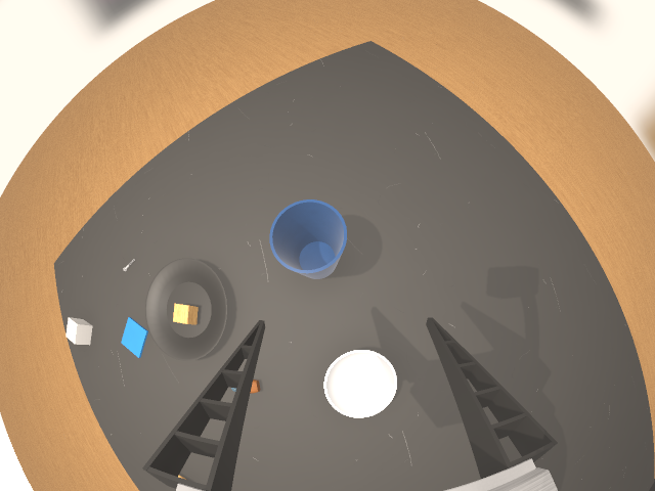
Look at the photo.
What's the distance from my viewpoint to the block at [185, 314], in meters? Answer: Approximately 0.301 m.
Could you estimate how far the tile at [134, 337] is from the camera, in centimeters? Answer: Approximately 31.8 cm.
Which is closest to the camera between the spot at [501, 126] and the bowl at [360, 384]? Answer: The bowl at [360, 384].
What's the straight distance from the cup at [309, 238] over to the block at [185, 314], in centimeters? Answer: Approximately 19.7 cm.
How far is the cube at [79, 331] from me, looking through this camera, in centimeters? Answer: Approximately 29.5 cm.
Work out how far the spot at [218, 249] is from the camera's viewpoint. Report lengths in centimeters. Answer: Approximately 35.8 cm.
